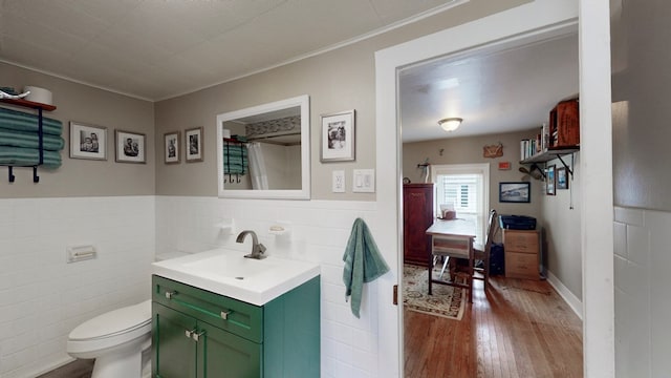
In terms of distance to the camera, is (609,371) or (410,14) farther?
(410,14)

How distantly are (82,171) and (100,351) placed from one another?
1.41 m

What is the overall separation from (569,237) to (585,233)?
3180 millimetres

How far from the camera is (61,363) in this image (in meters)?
1.87

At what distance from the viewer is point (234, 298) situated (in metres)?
1.24

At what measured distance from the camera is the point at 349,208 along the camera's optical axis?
4.79ft

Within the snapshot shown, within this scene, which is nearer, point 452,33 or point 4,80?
point 452,33

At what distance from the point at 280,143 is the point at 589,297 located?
171 cm

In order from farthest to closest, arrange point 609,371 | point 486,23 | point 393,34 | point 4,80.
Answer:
point 4,80, point 393,34, point 486,23, point 609,371

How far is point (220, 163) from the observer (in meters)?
2.00

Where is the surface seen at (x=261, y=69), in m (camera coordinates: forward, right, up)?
(1.79, -0.54, 0.86)

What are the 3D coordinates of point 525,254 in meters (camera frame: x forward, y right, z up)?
(3.67, 2.84, -0.98)

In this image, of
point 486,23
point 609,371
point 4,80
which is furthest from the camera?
point 4,80

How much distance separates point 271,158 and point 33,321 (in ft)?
6.79

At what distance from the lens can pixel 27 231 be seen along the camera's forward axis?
177 cm

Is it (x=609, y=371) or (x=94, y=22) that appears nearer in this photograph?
(x=609, y=371)

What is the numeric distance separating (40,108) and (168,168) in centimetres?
87

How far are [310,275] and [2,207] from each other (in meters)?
2.16

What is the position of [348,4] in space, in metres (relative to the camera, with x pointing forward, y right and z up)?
(1.17, 0.06, 0.88)

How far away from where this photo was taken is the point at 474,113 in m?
3.11

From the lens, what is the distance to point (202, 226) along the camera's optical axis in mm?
2105

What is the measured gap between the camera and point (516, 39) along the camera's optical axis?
3.52 feet

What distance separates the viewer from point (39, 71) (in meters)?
1.79
